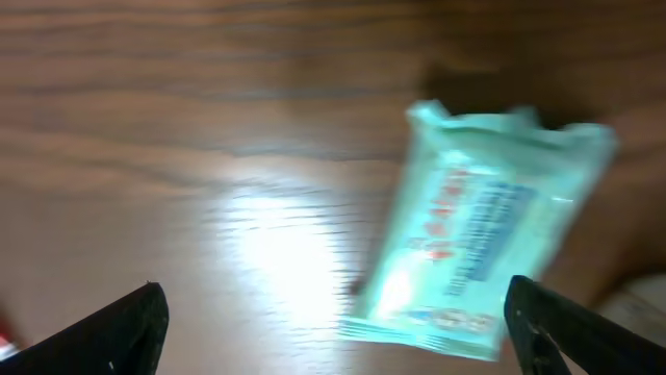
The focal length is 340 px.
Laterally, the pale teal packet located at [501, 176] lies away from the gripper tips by 7 centimeters right.
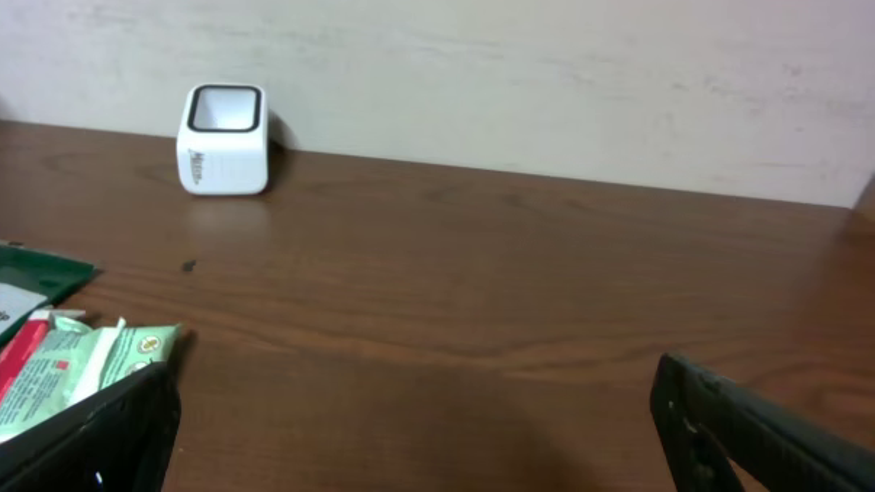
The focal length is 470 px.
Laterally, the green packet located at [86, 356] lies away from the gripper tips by 19 centimeters left.
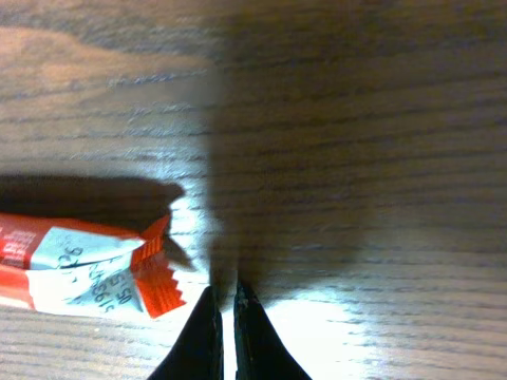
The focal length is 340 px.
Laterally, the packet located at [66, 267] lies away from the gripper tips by 4 centimeters left.
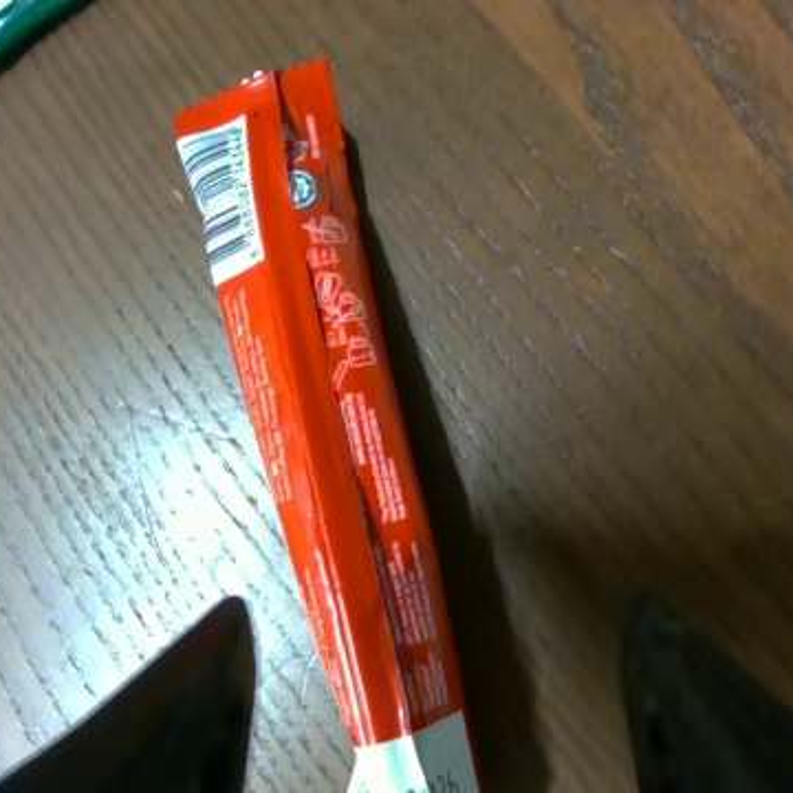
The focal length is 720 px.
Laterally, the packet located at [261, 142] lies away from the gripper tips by 3 centimeters left.
